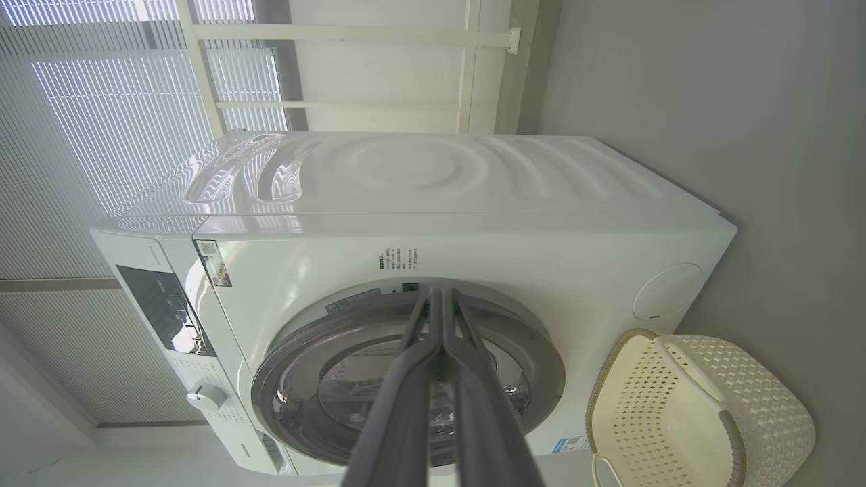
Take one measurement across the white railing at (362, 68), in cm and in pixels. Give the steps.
Actual size ≈ 92.8 cm
Opposite edges: (193, 68), (474, 68)
Apparent size = 474 − 193 = 281 px
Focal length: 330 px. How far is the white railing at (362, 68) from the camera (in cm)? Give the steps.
Depth = focal length × actual size / apparent size = 330 × 92.8 / 281 = 109.0 cm
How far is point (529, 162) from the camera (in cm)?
64.5
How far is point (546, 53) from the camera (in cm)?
98.9
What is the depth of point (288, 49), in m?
1.131
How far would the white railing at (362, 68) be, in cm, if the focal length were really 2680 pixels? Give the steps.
Depth = focal length × actual size / apparent size = 2680 × 92.8 / 281 = 885.1 cm
